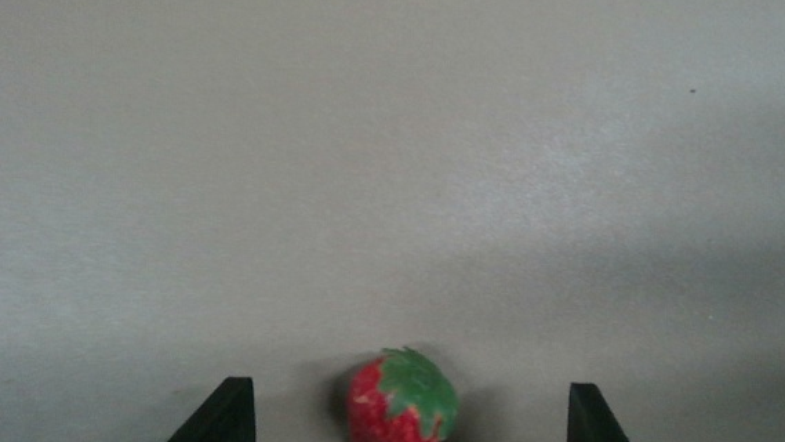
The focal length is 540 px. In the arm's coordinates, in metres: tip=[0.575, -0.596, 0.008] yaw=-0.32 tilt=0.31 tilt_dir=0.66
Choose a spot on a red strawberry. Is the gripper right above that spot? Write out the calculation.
Red strawberry: pixel (403, 404)
Going straight down, the gripper lands at: (412, 412)
Error right in the picture ≈ -0.004 m
Error up in the picture ≈ 0.006 m
Picture right, in the arm's axes = (cos(yaw), sin(yaw)) = (cos(-0.32), sin(-0.32)) = (0.949, -0.315)
Picture up, in the arm's axes = (-sin(yaw), cos(yaw)) = (0.315, 0.949)
Move = error right · picture right + error up · picture up = -0.004 · (0.949, -0.315) + 0.006 · (0.315, 0.949) = (-0.002, 0.007) m
Target = tip + move = (0.575, -0.596) + (-0.002, 0.007) = (0.573, -0.589) m
Distance to move = √((-0.002)² + 0.007²) = 0.007 m
Lined up (within 0.02 m)? 0.007 < 0.02, so yes
